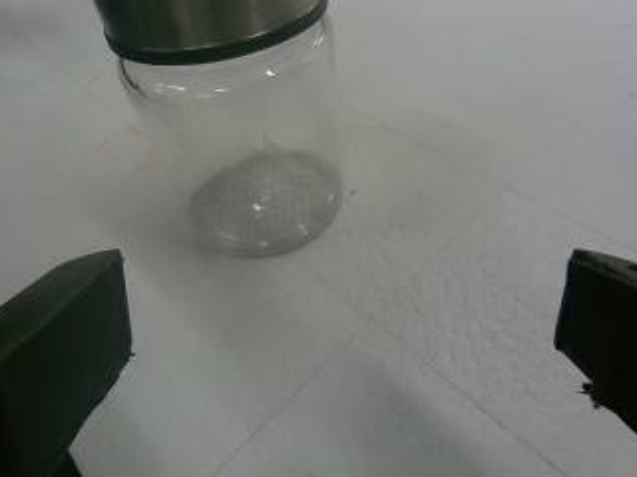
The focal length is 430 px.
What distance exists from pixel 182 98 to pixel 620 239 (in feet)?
0.580

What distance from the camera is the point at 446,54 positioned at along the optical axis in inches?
10.82

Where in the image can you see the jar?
(253,150)

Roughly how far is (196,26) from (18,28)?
358 mm

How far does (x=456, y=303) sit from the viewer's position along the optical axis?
168 millimetres

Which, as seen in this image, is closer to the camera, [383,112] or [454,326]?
[454,326]

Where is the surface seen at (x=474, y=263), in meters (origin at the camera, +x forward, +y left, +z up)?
(0.179, -0.064, -0.010)

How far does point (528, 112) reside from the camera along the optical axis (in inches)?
9.18

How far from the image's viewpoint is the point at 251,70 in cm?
12.5

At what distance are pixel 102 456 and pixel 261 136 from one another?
0.123 meters

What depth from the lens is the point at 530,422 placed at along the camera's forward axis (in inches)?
5.54

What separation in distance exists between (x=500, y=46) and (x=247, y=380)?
0.826 ft

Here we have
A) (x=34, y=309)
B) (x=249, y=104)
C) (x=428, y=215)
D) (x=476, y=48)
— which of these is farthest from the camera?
(x=476, y=48)

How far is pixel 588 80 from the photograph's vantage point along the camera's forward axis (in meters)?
0.246

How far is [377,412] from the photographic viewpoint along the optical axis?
146 millimetres

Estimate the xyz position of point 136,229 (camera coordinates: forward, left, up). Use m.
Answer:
(0.208, 0.089, 0.004)

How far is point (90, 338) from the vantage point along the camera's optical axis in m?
0.072

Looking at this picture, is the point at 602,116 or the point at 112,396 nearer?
the point at 112,396
